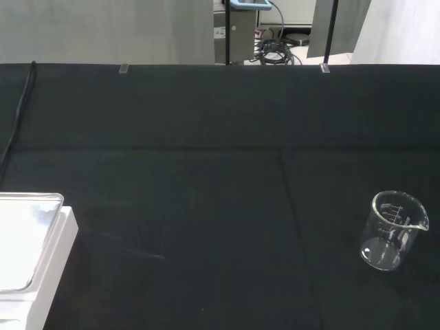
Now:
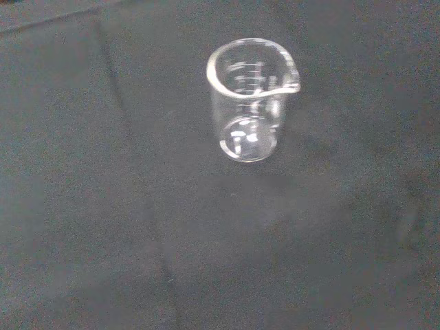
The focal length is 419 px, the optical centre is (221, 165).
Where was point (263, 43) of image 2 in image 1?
[409, 197]
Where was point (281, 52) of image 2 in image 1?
[420, 205]
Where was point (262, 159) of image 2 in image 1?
[387, 270]
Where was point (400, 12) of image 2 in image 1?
out of view
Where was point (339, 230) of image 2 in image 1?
out of view
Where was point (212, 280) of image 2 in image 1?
out of view
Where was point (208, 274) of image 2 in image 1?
out of view
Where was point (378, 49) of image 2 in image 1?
out of view
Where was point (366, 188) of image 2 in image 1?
out of view
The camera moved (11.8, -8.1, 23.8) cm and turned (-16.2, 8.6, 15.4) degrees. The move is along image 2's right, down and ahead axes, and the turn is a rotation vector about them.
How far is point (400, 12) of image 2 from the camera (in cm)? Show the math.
Match in image 1: out of view, so can't triangulate
Estimated depth ≈ 56.6 cm
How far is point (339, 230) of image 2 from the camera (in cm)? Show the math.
Match in image 1: out of view, so can't triangulate
Estimated depth ≈ 40.2 cm
